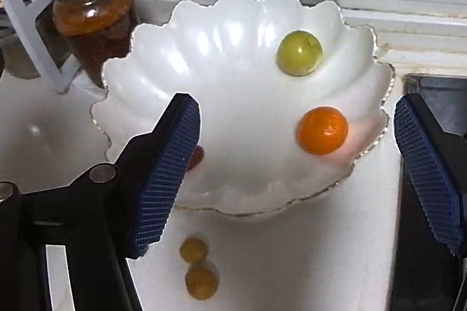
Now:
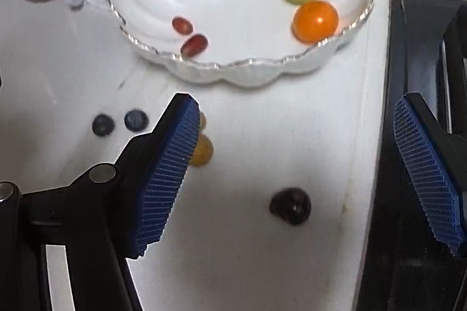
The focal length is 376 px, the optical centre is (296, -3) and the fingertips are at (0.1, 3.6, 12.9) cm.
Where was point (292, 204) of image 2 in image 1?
out of view
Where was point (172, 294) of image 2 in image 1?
out of view
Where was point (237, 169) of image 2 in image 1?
[243, 302]
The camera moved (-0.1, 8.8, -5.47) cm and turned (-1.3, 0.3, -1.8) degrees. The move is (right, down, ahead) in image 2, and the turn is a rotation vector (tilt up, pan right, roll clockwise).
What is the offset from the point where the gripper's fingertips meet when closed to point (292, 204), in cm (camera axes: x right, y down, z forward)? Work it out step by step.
Match in image 1: out of view, so can't triangulate
Estimated depth ≈ 22.8 cm
Right of the camera ≈ -0.3 cm
Down from the camera ≈ 14.1 cm
Offset = (right, down, depth) − fingertips = (-0.3, 14.1, 22.8) − (0.1, 3.6, 12.9) = (-0.4, 10.5, 9.9) cm
If I closed now, would that point be between the fingertips? no
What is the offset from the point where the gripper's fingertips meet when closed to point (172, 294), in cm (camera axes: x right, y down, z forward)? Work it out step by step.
Match in image 1: out of view, so can't triangulate
Estimated depth ≈ 18.1 cm
Right of the camera ≈ -8.2 cm
Down from the camera ≈ 19.8 cm
Offset = (right, down, depth) − fingertips = (-8.2, 19.8, 18.1) − (0.1, 3.6, 12.9) = (-8.3, 16.2, 5.2) cm
If I closed now, would that point be between the fingertips? no
